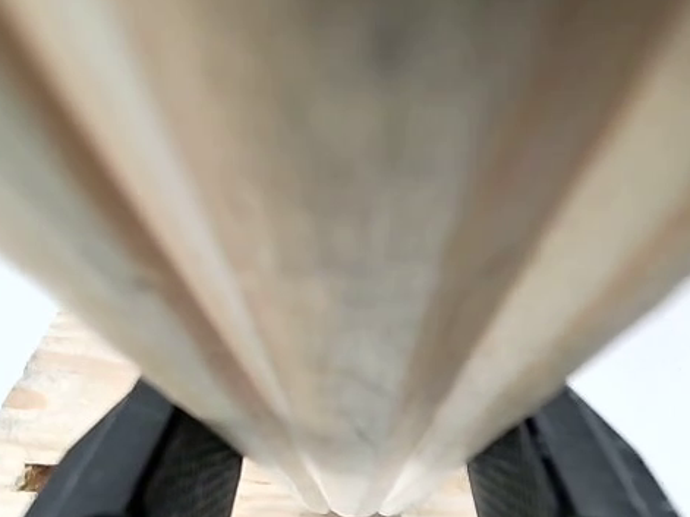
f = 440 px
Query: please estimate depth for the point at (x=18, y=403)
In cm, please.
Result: 17.1 cm
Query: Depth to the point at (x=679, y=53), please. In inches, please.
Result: 1.5 in
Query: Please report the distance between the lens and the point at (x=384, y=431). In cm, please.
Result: 6.7 cm
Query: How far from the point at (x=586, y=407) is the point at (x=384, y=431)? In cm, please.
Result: 3.0 cm
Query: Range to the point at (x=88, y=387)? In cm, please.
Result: 17.0 cm
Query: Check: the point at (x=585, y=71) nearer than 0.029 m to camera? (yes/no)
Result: no
